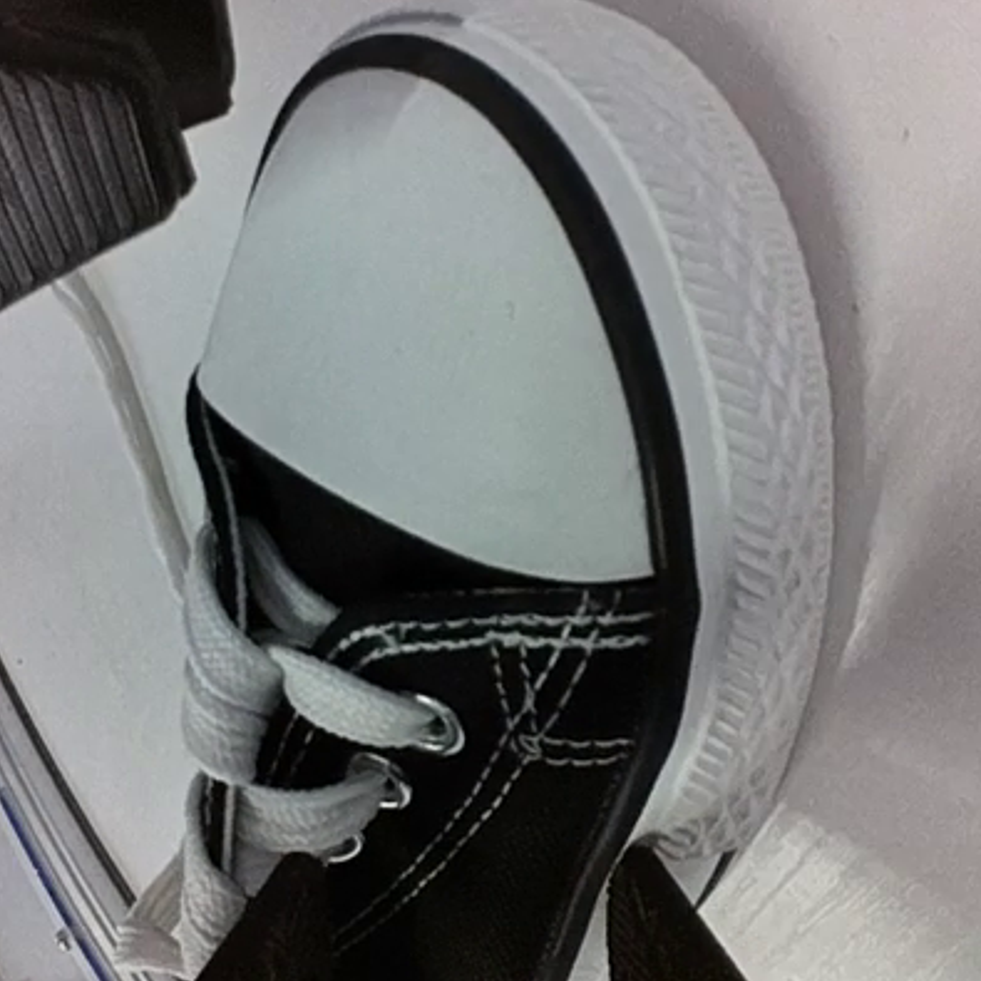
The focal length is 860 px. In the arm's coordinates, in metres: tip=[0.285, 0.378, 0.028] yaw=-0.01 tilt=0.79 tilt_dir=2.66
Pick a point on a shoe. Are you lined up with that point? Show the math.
Shoe: at (507, 411)
Spot straight below the gripper: (494, 875)
Error right in the image ~ 0.004 m
Error up in the image ~ 0.056 m
Image right, in the arm's axes = (cos(yaw), sin(yaw)) = (cos(-0.01), sin(-0.01)) = (1.000, -0.010)
Image up, in the arm's axes = (-sin(yaw), cos(yaw)) = (0.010, 1.000)
Move = error right * image right + error up * image up = 0.004 * (1.000, -0.010) + 0.056 * (0.010, 1.000) = (0.005, 0.056) m
Target = tip + move = (0.285, 0.378) + (0.005, 0.056) = (0.290, 0.434) m
Length of the move = sqrt(0.005**2 + 0.056**2) = 0.056 m
Lined up (within 0.02 m)? 0.056 >= 0.02, so no
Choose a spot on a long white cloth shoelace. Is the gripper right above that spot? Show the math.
Long white cloth shoelace: at (237, 674)
Spot straight below the gripper: (494, 875)
Error right in the image ~ -0.032 m
Error up in the image ~ 0.021 m
Image right, in the arm's axes = (cos(yaw), sin(yaw)) = (cos(-0.01), sin(-0.01)) = (1.000, -0.010)
Image up, in the arm's axes = (-sin(yaw), cos(yaw)) = (0.010, 1.000)
Move = error right * image right + error up * image up = -0.032 * (1.000, -0.010) + 0.021 * (0.010, 1.000) = (-0.032, 0.021) m
Target = tip + move = (0.285, 0.378) + (-0.032, 0.021) = (0.253, 0.399) m
Length of the move = sqrt((-0.032)**2 + 0.021**2) = 0.038 m
Lined up (within 0.02 m)? 0.038 >= 0.02, so no
